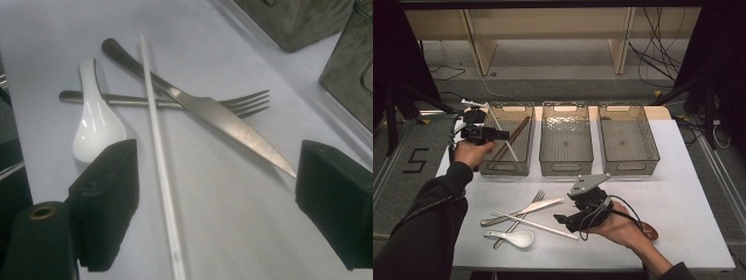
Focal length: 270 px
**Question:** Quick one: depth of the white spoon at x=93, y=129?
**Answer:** 22.0 centimeters

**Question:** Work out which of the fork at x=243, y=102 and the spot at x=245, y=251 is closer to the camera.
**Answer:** The spot at x=245, y=251

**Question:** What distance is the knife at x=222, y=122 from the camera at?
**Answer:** 21.9 centimeters

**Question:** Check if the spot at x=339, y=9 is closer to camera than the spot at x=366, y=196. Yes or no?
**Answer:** No

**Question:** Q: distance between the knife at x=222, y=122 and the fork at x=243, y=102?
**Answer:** 2.9 centimeters

